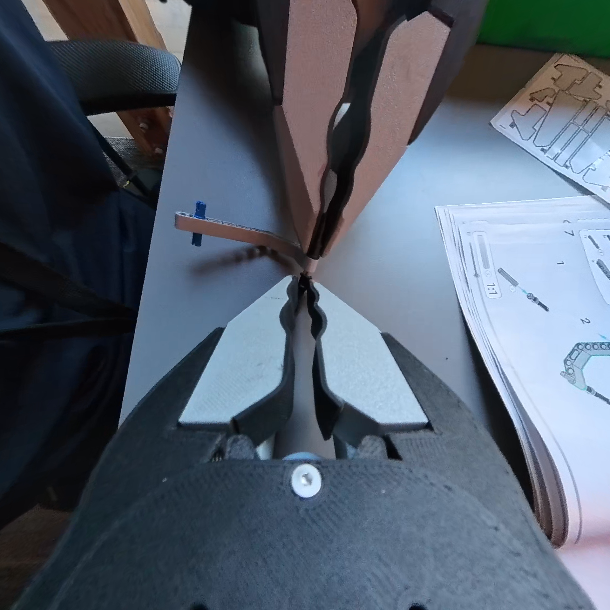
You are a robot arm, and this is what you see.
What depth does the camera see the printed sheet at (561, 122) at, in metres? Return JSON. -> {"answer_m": 0.200}
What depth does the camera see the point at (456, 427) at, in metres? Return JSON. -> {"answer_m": 0.064}
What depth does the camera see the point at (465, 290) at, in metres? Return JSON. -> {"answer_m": 0.163}
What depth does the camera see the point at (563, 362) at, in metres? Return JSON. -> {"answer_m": 0.143}
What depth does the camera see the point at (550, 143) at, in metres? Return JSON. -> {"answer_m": 0.195}
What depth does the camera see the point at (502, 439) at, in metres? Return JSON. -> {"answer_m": 0.143}
